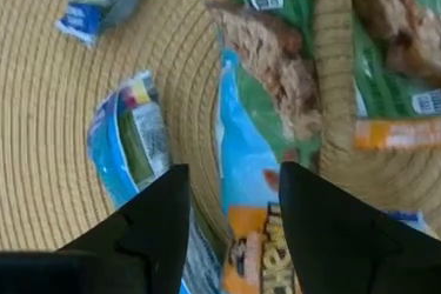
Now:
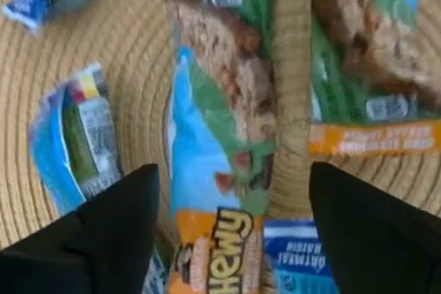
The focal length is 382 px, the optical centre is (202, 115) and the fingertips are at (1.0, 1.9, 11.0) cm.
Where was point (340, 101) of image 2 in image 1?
[385, 97]
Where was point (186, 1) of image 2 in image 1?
[229, 8]
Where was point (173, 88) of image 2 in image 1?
[219, 91]
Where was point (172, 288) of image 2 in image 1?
[227, 280]
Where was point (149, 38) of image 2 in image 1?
[194, 43]
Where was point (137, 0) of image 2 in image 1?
[180, 8]
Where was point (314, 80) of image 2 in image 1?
[358, 77]
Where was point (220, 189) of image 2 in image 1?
[269, 186]
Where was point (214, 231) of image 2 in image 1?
[265, 225]
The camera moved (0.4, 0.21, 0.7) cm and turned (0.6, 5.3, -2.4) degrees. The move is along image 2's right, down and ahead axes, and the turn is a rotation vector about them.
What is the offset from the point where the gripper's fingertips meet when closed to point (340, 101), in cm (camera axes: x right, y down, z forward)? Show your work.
Same point in image 1: (385, 97)
Lens distortion: small
Without the rotation = (385, 97) rotated by (-0.6, -5.3, 2.4) degrees = (344, 108)
Parallax in y = 108 − 101 = 7 px, too small to triangulate
Depth ≈ 13.5 cm
Right of the camera = (x − centre x) × depth ÷ focal length = (340 − 202) × 13.5 ÷ 382 = 4.9 cm
Down from the camera = (y − centre y) × depth ÷ focal length = (101 − 115) × 13.5 ÷ 382 = -0.5 cm
Offset = (right, down, depth) − fingertips = (4.9, -0.5, 13.5) − (1.0, 1.9, 11.0) = (3.9, -2.4, 2.5) cm
Would the fingertips close on that exact spot? no
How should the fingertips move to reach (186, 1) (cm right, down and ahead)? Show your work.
Same point in image 1: (229, 8)
Lens distortion: small
Without the rotation = (229, 8) rotated by (-0.6, -5.3, 2.4) degrees = (198, 13)
Parallax in x = 198 − 186 = 12 px
Pixels from centre = 198 − 202 = -4 px
Depth = (focal length × move right − pixels from centre × move ahead) ÷ parallax = (382 × 0.4 − (-4) × 0.7) ÷ 12 = (152.8 − (-2.8)) ÷ 12 = 155.6 ÷ 12 = 13.0 cm
Right of the camera = (x − centre x) × depth ÷ focal length = (186 − 202) × 13.0 ÷ 382 = -0.5 cm
Down from the camera = (y − centre y) × depth ÷ focal length = (1 − 115) × 13.0 ÷ 382 = -3.9 cm
Offset = (right, down, depth) − fingertips = (-0.5, -3.9, 13.0) − (1.0, 1.9, 11.0) = (-1.5, -5.8, 2.0) cm
Would the fingertips close on that exact spot? no
